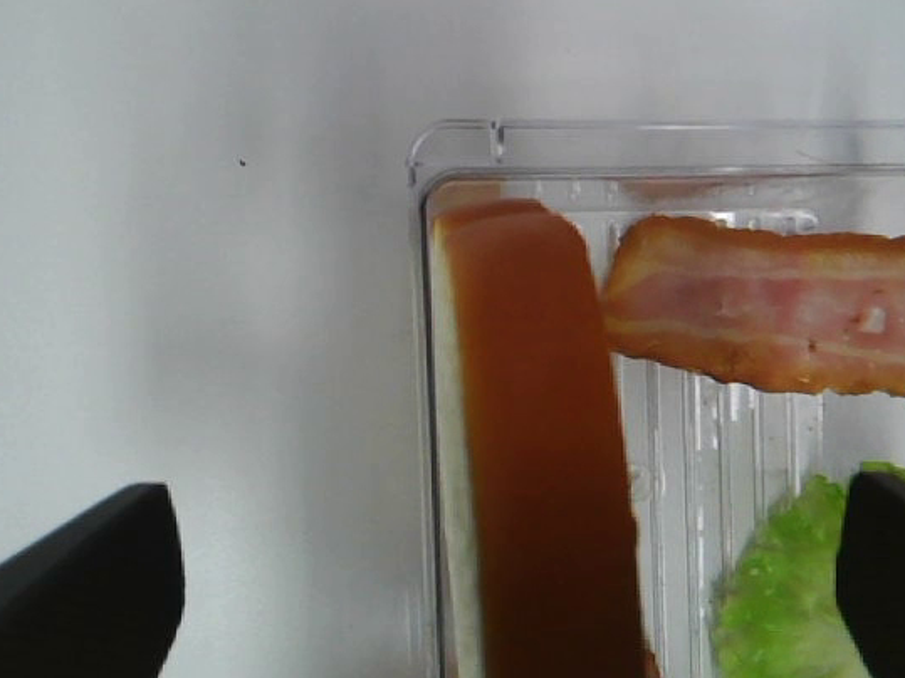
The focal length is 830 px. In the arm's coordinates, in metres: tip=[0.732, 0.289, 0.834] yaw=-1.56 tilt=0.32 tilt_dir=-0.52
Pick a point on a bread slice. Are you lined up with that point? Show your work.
Bread slice: at (534, 480)
Spot straight below the gripper: (509, 535)
Gap right in the picture ~ -0.002 m
Gap up in the picture ~ 0.016 m
Picture right, in the arm's axes = (cos(yaw), sin(yaw)) = (cos(-1.56), sin(-1.56)) = (0.011, -1.000)
Picture up, in the arm's axes = (-sin(yaw), cos(yaw)) = (1.000, 0.011)
Move = gap right * picture right + gap up * picture up = -0.002 * (0.011, -1.000) + 0.016 * (1.000, 0.011) = (0.016, 0.002) m
New position = tip + move = (0.732, 0.289) + (0.016, 0.002) = (0.748, 0.291) m
Distance to move = sqrt(0.016**2 + 0.002**2) = 0.016 m
Lined up (within 0.02 m)? 0.016 < 0.02, so yes
